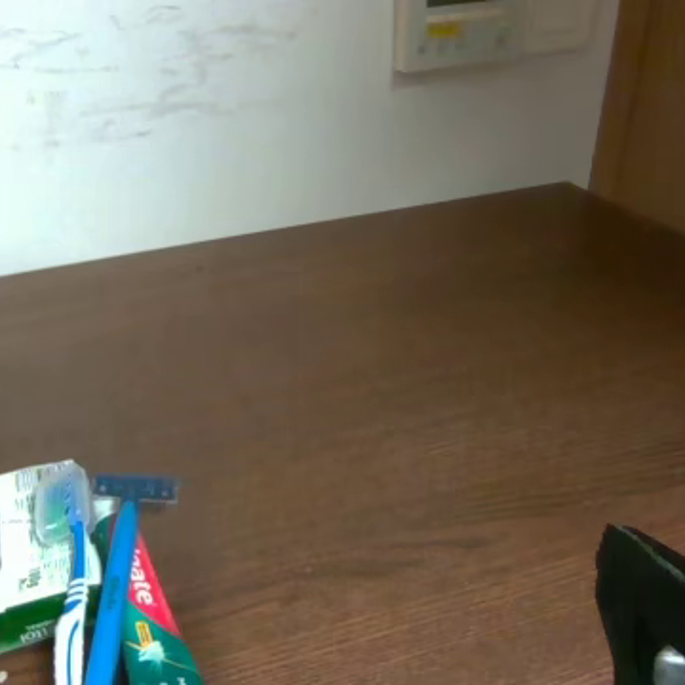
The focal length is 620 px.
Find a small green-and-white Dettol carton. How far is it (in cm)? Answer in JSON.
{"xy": [19, 567], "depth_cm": 26.7}
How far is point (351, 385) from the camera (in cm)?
41.2
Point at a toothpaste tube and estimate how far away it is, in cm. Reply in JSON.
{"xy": [155, 653], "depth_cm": 24.4}
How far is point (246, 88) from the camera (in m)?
0.57
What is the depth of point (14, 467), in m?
0.37
